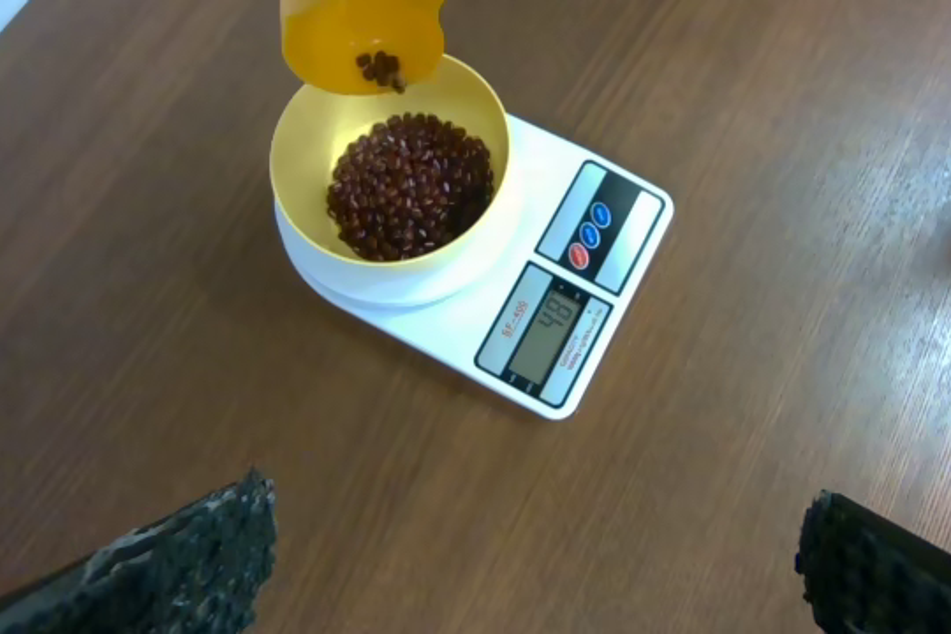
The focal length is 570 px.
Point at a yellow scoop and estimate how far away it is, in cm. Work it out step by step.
Location: (331, 29)
Endpoints: (282, 47), (442, 47)
Size in pixels = 442 − 282 = 160 px
True size ≈ 6.3 cm
Distance from the camera = focal length × true size / size in pixels = 570 × 6.3 / 160 = 22.4 cm
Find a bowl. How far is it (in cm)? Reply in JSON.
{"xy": [324, 120], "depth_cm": 30.6}
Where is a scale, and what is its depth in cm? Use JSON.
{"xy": [520, 331], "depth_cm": 32.3}
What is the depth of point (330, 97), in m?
0.301
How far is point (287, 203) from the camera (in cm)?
28.0
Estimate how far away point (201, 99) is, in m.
0.390
